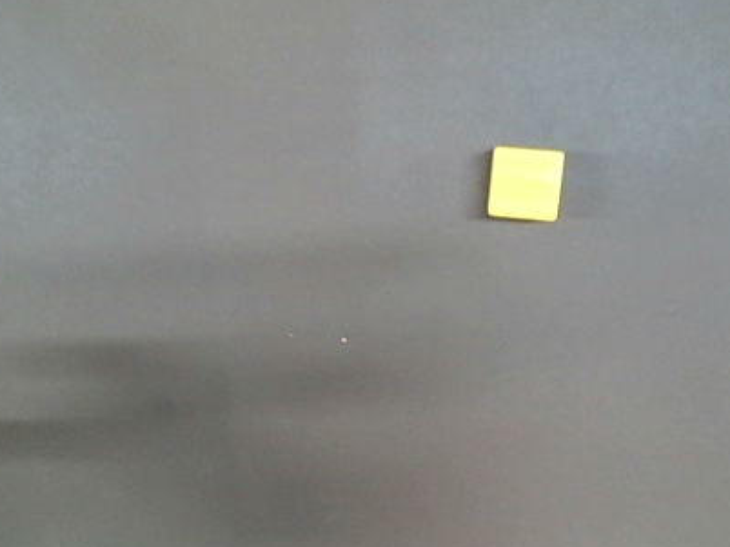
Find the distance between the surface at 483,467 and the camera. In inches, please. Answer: Somewhere near 23.0 inches.
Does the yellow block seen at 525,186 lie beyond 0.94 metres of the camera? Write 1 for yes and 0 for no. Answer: 0
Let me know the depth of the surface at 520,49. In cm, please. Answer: Maybe 53.2 centimetres.
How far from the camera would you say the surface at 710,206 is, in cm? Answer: That's 52.4 centimetres.
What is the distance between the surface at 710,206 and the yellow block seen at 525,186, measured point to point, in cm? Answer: Somewhere around 15.1 centimetres.
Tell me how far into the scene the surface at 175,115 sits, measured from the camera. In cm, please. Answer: Close to 58.3 centimetres.
